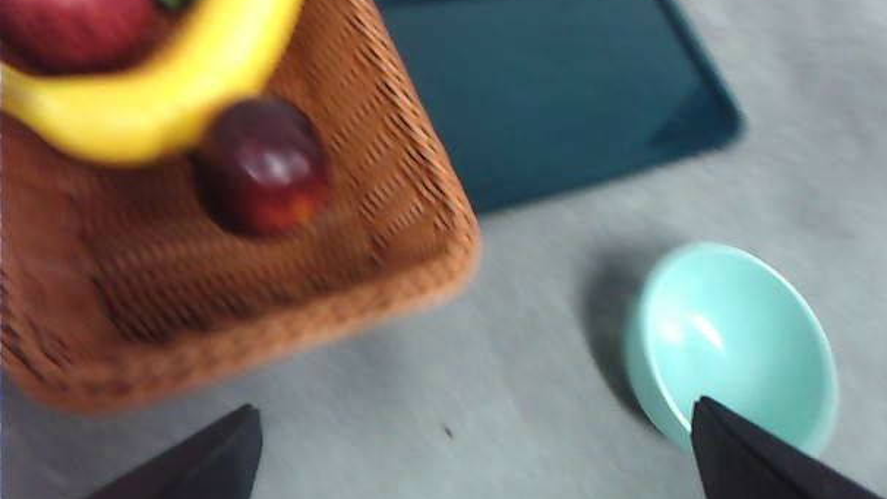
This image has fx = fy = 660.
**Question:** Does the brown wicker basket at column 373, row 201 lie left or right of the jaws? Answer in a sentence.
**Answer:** In this image, the brown wicker basket sits on the gripper's left.

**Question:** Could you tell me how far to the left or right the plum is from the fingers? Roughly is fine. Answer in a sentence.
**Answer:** The horizontal offset in the image from the tool tip to the plum is 0.09 m to the left.

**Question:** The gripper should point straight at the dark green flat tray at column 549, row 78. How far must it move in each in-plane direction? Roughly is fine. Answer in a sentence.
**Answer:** In the wrist camera view, aligning the jaws with the dark green flat tray takes a move of 0.05 m to the right and 0.03 m up.

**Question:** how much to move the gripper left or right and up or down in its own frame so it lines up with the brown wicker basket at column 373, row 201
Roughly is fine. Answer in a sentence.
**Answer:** To line the gripper up with the brown wicker basket at column 373, row 201 in its own frame, it should move 0.06 m to the left and 0.02 m down.

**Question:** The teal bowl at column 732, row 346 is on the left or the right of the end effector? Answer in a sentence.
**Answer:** To reach the teal bowl, the hand has to go right.

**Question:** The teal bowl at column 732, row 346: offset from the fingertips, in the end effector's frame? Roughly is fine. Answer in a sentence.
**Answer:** The hand-frame displacement from the fingertips to the teal bowl at column 732, row 346 is 0.16 m to the right, 0.13 m down and 0.27 m forward.

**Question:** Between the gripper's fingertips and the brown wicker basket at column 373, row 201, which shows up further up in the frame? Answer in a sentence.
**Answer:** In the frame, the brown wicker basket at column 373, row 201 appears further up.

